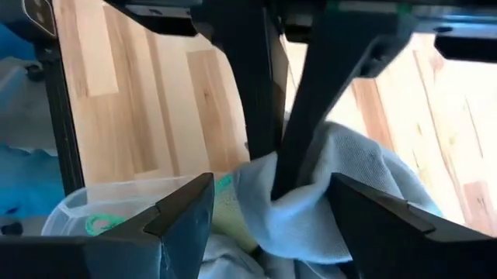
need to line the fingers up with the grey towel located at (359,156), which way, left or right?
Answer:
right
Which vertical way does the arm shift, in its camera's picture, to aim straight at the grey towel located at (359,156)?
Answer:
up
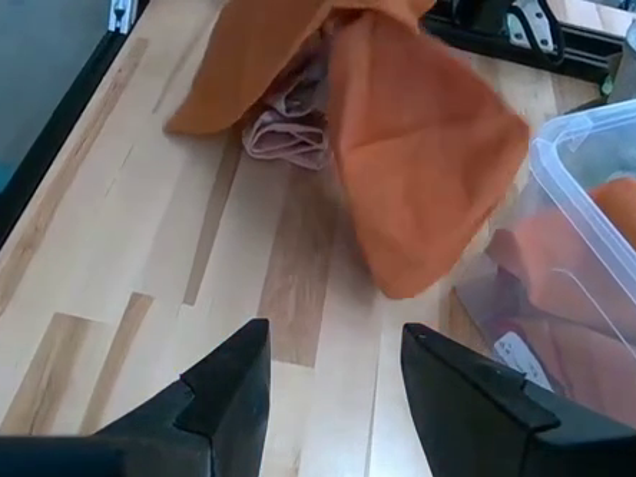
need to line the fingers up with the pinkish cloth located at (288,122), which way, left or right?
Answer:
left
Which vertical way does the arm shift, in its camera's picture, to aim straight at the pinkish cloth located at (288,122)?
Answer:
up
